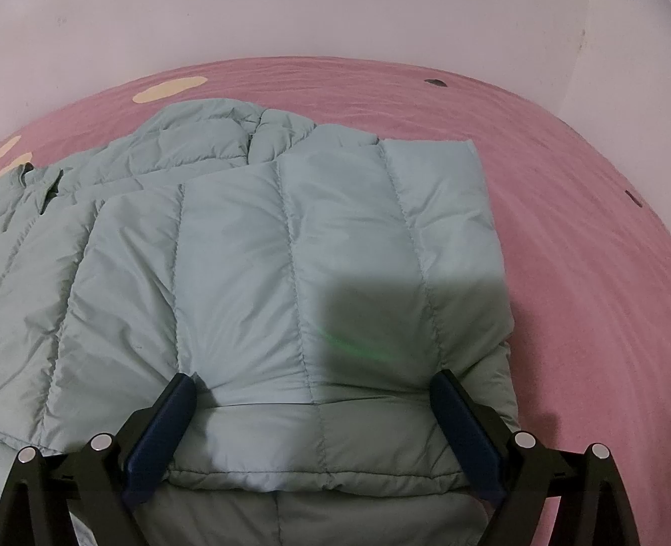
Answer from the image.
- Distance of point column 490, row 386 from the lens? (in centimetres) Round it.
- approximately 10 cm
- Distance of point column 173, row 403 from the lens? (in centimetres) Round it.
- approximately 8 cm
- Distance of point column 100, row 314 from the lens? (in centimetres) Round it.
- approximately 10 cm
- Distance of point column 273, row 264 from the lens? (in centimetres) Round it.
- approximately 12 cm
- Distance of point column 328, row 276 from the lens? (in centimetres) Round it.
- approximately 11 cm
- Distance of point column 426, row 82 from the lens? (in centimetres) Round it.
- approximately 46 cm
